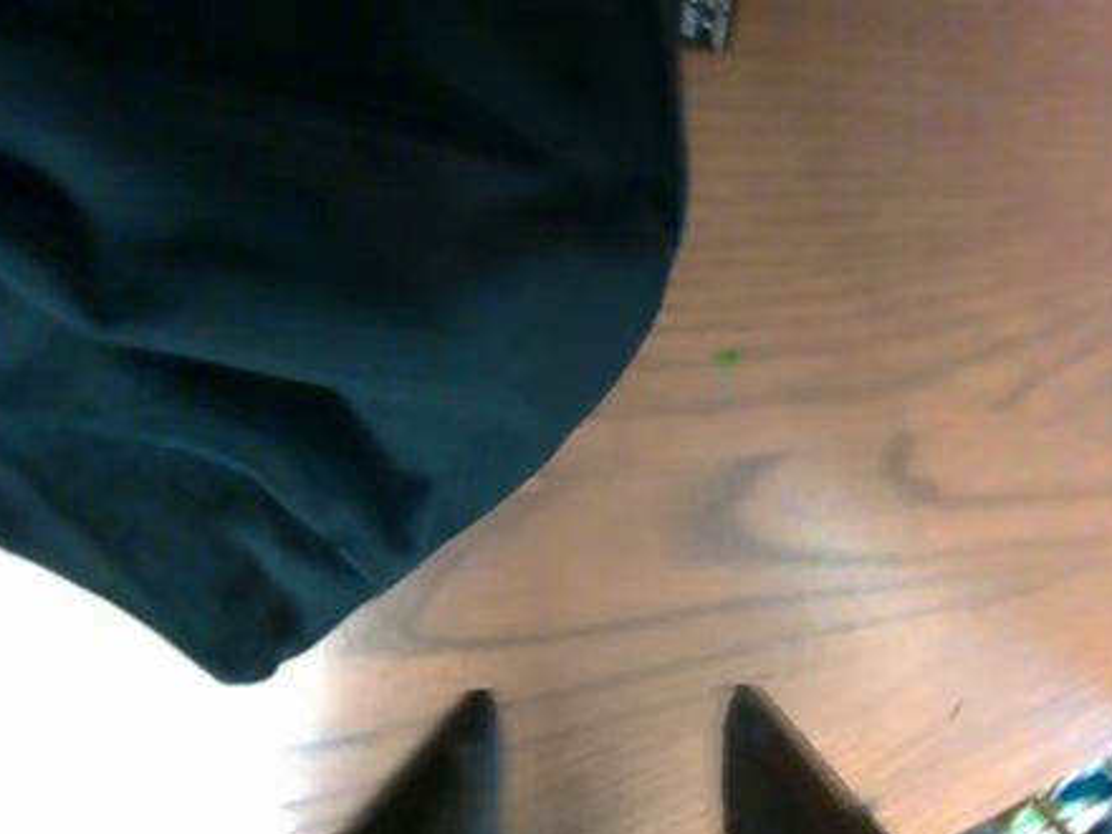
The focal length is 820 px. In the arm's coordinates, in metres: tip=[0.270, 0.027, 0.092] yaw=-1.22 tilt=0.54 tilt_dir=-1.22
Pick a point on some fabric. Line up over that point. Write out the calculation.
Fabric: at (246, 241)
Spot straight below the gripper: (367, 443)
Gap right in the image ≈ -0.017 m
Gap up in the image ≈ 0.044 m
Image right, in the arm's axes = (cos(yaw), sin(yaw)) = (cos(-1.22), sin(-1.22)) = (0.344, -0.939)
Image up, in the arm's axes = (-sin(yaw), cos(yaw)) = (0.939, 0.344)
Move = gap right * image right + gap up * image up = -0.017 * (0.344, -0.939) + 0.044 * (0.939, 0.344) = (0.035, 0.031) m
New position = tip + move = (0.270, 0.027) + (0.035, 0.031) = (0.305, 0.058) m
Distance to move = sqrt(0.035^2 + 0.031^2) = 0.047 m
Already lined up (within 0.02 m)? 0.047 >= 0.02, so no
